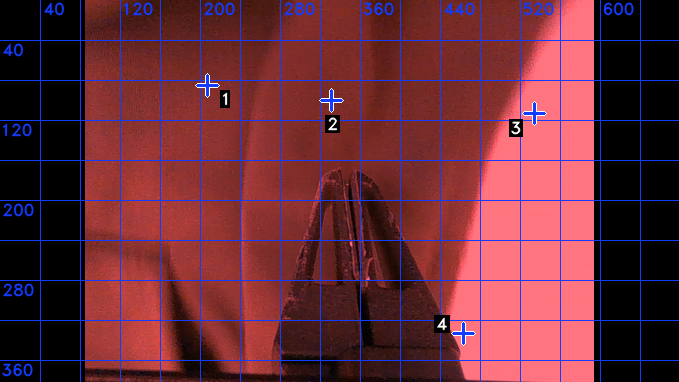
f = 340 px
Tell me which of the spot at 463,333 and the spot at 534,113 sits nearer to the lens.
The spot at 534,113 is closer to the camera.
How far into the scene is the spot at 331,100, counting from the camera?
Estimated at 15.1 cm.
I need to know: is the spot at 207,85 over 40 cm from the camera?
no
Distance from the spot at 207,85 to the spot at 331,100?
~6.0 cm
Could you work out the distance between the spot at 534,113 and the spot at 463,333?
Somewhere around 10.7 cm.
